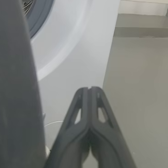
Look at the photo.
[INFO] the surface at [143, 81] depth value: 99.6cm
[INFO] the surface at [127, 17] depth beyond the surface at [124, 57]: 34.3cm
[INFO] camera depth of the surface at [54, 95]: 51.4cm
[INFO] estimated 3D distance, the surface at [43, 72] to the surface at [54, 95]: 6.9cm
[INFO] the surface at [43, 72] depth from viewpoint: 46.9cm
